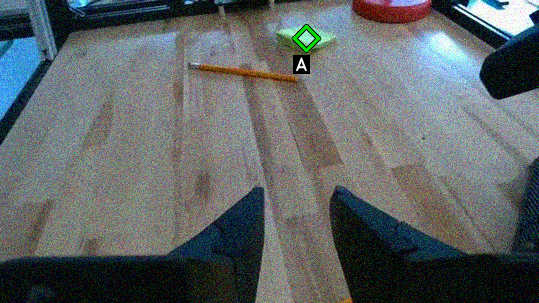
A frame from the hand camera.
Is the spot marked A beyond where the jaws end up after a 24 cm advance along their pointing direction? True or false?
true
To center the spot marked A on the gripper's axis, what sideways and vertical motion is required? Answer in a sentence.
It needs 4.2 cm to the right and 7.3 cm up.
